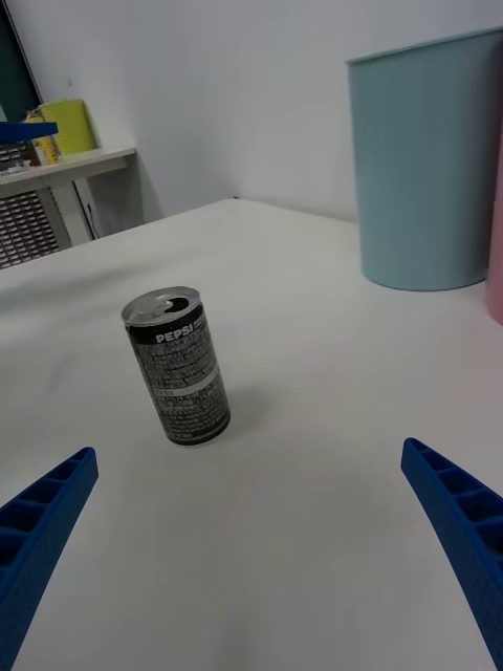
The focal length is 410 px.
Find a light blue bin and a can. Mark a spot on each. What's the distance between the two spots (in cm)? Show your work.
Light blue bin: pixel (429, 164), depth ≈ 37.4 cm
Can: pixel (177, 367), depth ≈ 25.9 cm
Difference across the image ≈ 27.5 cm
Depth difference = 37.4 - 25.9 = 11.5 cm
Distance = sqrt(difference across the image^2 + depth difference^2) = sqrt(27.5^2 + 11.5^2) = 29.8 cm
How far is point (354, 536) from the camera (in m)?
0.218
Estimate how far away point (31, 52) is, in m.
2.484
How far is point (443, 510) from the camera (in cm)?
11.2
